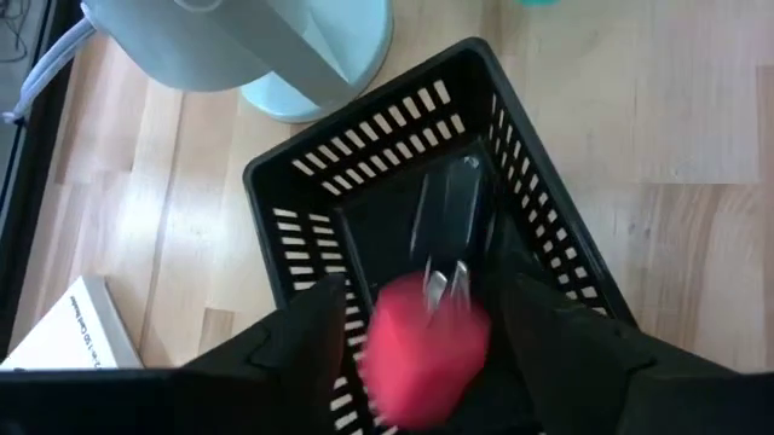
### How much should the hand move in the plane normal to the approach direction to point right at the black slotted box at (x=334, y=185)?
left: 36 mm, up: 10 mm

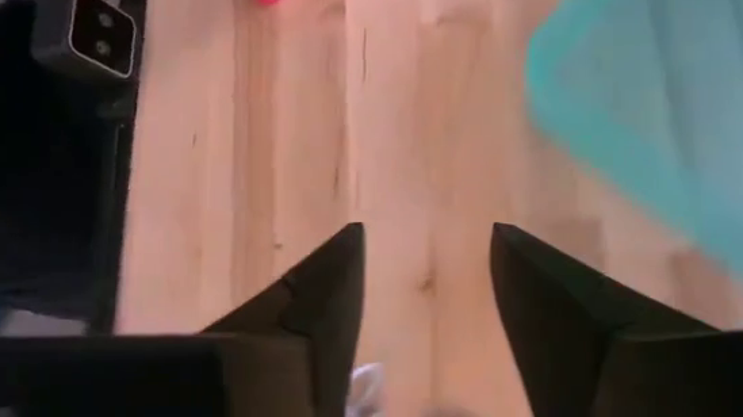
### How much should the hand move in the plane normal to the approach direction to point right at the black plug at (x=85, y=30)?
left: 189 mm, up: 43 mm

